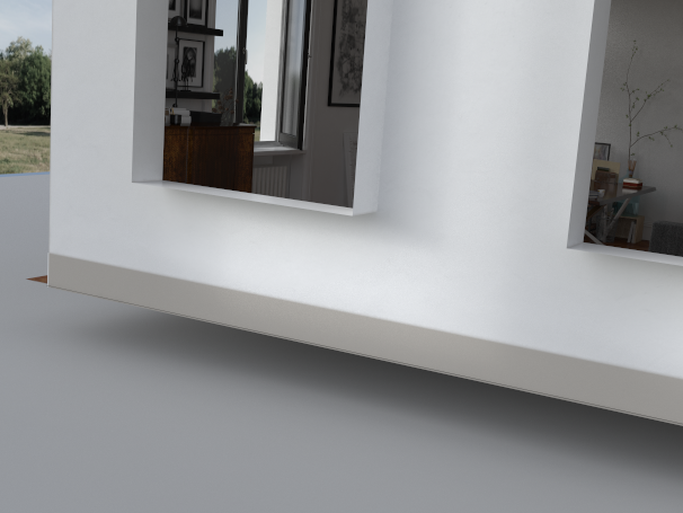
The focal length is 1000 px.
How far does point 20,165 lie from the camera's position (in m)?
11.4

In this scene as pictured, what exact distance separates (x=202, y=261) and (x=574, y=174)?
261cm

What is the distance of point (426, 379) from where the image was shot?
23.2ft

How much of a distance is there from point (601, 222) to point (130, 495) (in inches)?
316

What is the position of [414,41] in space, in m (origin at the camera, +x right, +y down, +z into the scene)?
(0.42, -1.23, 5.74)

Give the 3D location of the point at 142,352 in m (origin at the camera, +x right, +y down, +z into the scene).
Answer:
(-1.42, 0.69, 7.28)

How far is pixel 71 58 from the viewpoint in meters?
7.06

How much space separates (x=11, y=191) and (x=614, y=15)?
8952 millimetres

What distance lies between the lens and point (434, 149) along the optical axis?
5.75 meters

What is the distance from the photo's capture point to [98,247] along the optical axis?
7145 millimetres

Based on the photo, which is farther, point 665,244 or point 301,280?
point 665,244

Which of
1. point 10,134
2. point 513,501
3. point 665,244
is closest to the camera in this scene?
point 513,501

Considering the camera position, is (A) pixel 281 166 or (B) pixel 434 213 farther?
(A) pixel 281 166

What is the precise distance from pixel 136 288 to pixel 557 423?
3.00m

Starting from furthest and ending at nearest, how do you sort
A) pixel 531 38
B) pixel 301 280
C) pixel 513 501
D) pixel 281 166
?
pixel 281 166, pixel 301 280, pixel 531 38, pixel 513 501

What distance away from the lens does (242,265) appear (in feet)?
21.4

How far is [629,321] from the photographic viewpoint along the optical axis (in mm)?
5289

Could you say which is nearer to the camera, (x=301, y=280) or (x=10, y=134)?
(x=301, y=280)

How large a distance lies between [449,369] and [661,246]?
3400mm

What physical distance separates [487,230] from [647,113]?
6959 millimetres

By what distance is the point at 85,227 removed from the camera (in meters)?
7.19

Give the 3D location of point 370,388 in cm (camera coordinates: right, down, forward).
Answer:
(20, 90, 677)

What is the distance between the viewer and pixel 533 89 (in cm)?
541
